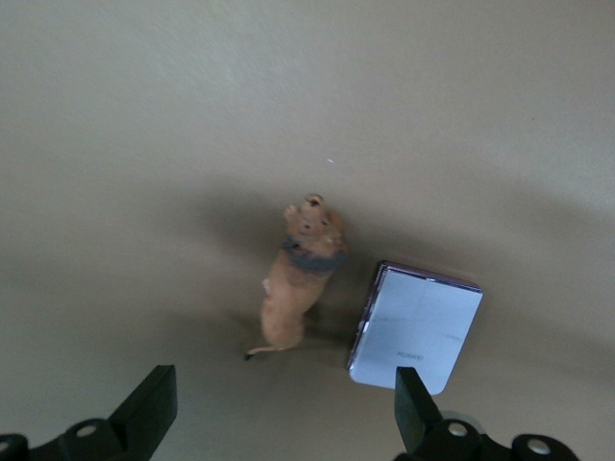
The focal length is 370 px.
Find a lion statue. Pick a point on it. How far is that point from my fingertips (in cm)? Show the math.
Where the fingertips would meet: pixel (287, 375), depth ≈ 16.4 cm
Lion statue: pixel (300, 283), depth ≈ 19.6 cm
Ahead = object depth - fingertip depth = 19.6 - 16.4 = 3.2 cm
Right of the fingertips ≈ 0.5 cm
Down from the fingertips ≈ -3.6 cm
Distance = √(ahead² + right² + down²) = √(3.2² + 0.5² + (-3.6)²) = 4.8 cm
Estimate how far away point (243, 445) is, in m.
0.280
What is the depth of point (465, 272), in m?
0.260
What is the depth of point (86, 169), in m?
0.222
